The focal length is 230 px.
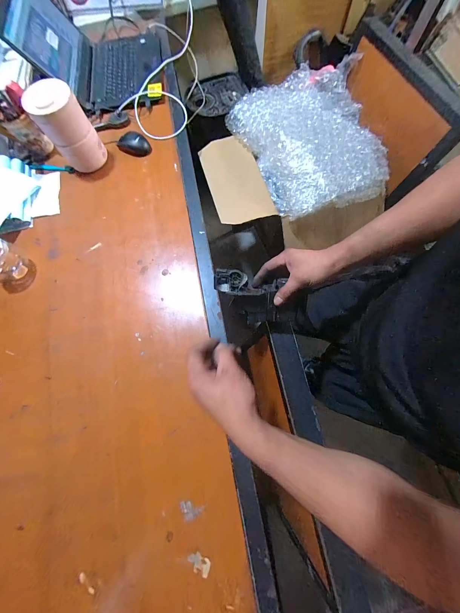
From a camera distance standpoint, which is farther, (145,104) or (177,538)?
(145,104)

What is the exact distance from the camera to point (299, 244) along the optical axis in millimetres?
814

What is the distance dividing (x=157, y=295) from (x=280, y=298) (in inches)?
12.81

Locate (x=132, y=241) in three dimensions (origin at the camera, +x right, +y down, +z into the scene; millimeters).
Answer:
(-265, -177, 637)

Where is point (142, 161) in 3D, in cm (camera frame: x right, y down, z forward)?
(-27.0, -44.5, 72.0)

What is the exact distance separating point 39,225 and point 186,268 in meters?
0.48

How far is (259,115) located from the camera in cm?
75.8

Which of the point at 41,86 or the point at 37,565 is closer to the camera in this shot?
the point at 37,565

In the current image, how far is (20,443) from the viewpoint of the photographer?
51.1 centimetres

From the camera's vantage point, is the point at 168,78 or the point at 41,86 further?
the point at 168,78

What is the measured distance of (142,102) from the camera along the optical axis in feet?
2.60

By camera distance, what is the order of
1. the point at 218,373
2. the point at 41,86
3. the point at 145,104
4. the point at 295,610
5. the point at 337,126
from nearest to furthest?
the point at 218,373 < the point at 295,610 < the point at 41,86 < the point at 337,126 < the point at 145,104

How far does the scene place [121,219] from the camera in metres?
0.67

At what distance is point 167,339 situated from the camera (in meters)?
0.56

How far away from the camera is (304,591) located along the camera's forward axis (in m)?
0.45

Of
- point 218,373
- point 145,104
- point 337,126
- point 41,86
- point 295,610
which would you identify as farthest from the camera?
point 145,104

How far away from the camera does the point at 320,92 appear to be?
791mm

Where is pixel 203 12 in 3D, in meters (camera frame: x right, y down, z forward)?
(-0.116, -1.281, 1.019)

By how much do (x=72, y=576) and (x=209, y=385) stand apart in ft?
1.70

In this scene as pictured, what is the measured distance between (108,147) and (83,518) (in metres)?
0.98

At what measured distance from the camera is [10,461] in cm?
49.7

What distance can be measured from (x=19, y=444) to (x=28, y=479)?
78 mm

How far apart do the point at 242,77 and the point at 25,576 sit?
190.5 centimetres
